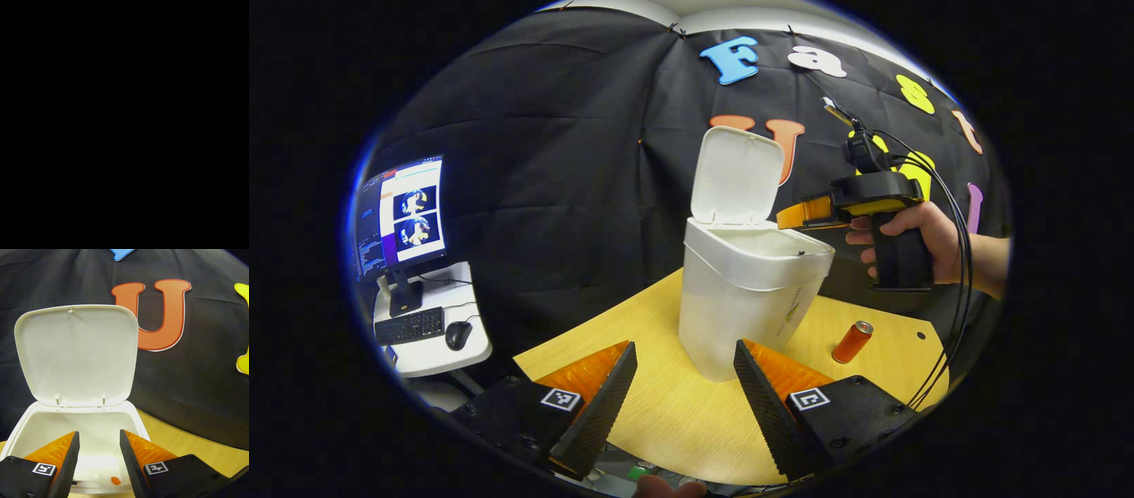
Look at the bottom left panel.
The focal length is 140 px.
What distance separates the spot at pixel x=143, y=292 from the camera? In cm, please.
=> approx. 38.7 centimetres
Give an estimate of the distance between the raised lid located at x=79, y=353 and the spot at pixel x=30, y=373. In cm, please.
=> approx. 10.5 centimetres
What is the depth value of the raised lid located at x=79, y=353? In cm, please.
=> approx. 19.6 centimetres
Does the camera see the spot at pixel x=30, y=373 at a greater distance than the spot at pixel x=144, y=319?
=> no
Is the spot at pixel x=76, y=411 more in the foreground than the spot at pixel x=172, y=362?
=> yes
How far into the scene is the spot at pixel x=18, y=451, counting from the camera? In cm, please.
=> approx. 12.5 centimetres
